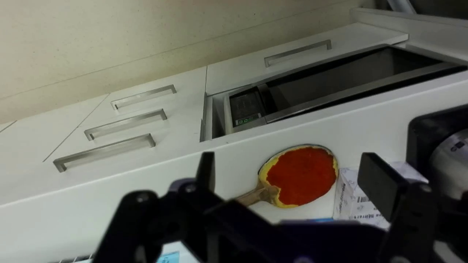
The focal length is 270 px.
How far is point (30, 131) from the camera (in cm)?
100.6
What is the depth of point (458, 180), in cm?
47.3
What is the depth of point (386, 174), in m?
0.131
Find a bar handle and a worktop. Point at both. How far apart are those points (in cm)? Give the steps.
Bar handle: pixel (104, 148), depth: about 62.1 cm
Worktop: pixel (73, 215), depth: about 55.6 cm
Difference across the image: about 13.8 cm
Depth difference = 62.1 - 55.6 = 6.5 cm
Straight-line distance = sqrt(difference across the image^2 + depth difference^2) = sqrt(13.8^2 + 6.5^2) = 15.3 cm
